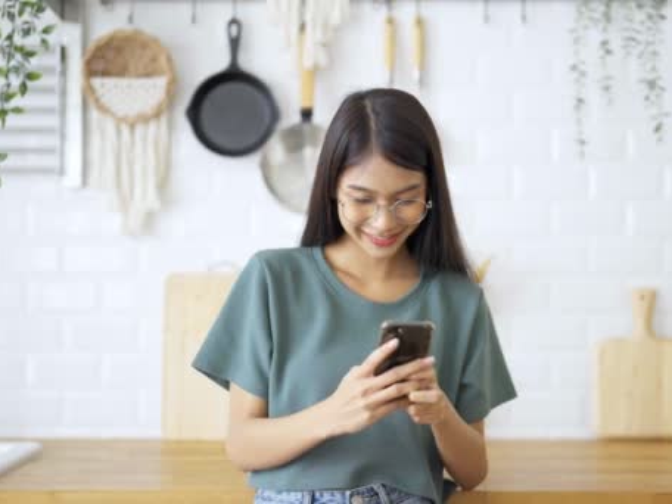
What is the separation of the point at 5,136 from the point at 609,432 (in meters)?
1.43

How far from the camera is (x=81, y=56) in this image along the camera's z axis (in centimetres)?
195

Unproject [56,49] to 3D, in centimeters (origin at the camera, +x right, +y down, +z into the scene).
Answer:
(-59, -43, 195)

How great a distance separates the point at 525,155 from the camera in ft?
6.35

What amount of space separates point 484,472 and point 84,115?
3.83 feet

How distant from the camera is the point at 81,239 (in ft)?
6.46

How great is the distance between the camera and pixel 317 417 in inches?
45.2

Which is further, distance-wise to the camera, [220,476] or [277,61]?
[277,61]

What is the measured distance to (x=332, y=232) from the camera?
132 cm

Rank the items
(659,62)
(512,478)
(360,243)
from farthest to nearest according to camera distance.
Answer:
(659,62), (512,478), (360,243)

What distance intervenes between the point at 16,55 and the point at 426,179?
112 centimetres

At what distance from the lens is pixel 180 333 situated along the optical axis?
1923 millimetres

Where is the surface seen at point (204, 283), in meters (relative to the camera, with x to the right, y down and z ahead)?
(-0.28, 0.07, 1.92)

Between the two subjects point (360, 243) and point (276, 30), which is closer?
point (360, 243)

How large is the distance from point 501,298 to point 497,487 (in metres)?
0.55

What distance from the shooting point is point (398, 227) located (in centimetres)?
120

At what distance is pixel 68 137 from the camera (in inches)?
77.1

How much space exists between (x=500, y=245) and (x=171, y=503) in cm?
87

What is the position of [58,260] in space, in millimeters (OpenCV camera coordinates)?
(-596, 17, 1969)

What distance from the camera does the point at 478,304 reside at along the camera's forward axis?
1335 mm

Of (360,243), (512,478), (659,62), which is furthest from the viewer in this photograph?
(659,62)

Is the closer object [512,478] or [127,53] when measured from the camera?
[512,478]

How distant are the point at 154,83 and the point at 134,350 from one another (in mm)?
569
